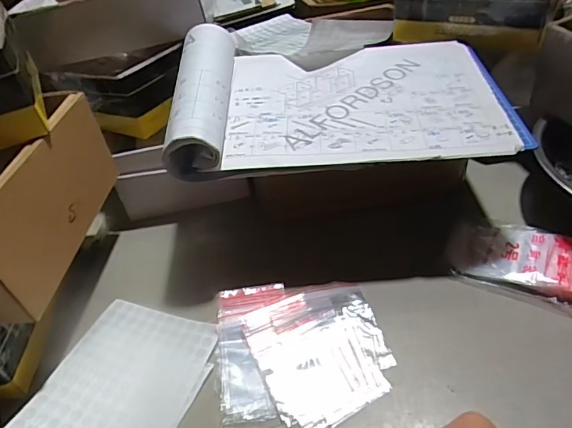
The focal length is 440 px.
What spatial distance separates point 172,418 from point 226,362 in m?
0.06

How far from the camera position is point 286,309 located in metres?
0.41

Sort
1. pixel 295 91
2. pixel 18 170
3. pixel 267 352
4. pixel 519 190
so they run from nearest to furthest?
1. pixel 18 170
2. pixel 267 352
3. pixel 295 91
4. pixel 519 190

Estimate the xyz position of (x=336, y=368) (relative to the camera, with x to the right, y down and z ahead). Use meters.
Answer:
(0.042, 0.130, 0.369)

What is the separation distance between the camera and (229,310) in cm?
41.0

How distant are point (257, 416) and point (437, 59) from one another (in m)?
0.43

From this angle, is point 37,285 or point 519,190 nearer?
point 37,285

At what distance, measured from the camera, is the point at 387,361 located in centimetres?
37.0

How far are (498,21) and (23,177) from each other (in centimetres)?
53.1

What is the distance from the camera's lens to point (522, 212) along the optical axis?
49.8 cm

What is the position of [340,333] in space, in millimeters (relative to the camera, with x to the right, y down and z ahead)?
(49, 107, 391)

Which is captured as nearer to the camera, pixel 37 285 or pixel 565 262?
pixel 37 285

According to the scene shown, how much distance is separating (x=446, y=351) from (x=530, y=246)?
14.9 centimetres

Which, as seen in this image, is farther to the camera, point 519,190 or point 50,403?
point 519,190

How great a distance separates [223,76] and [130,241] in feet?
0.73

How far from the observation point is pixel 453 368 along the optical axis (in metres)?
0.36

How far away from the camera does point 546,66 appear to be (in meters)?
0.50

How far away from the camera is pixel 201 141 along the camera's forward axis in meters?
0.37

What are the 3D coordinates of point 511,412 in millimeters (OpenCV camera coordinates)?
(168, 148, 327)

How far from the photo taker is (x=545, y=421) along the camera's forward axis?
0.32m

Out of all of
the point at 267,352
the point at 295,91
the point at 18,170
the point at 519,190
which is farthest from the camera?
the point at 519,190

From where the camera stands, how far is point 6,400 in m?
0.36

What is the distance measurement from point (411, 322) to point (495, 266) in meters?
0.10
